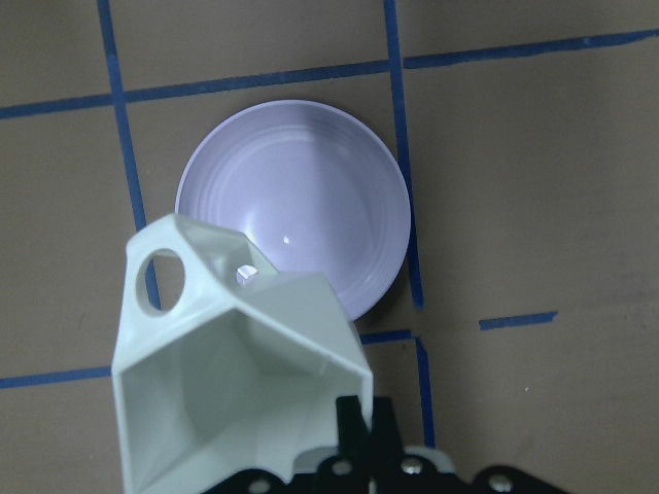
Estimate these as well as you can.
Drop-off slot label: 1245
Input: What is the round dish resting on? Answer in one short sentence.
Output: The round dish is resting on the brown surface.
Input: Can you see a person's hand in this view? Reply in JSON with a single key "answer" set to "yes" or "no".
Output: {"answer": "no"}
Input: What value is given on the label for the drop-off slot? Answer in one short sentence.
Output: The drop-off slot label is 1245.
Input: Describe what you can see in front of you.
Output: You are looking down at a brown surface marked with strips of dark blue tape. A round, pale purple dish lies on it, partly hidden by your white gripper. Some black parts with screws show at the bottom of the view.
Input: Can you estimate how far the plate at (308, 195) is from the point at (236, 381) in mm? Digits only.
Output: 228
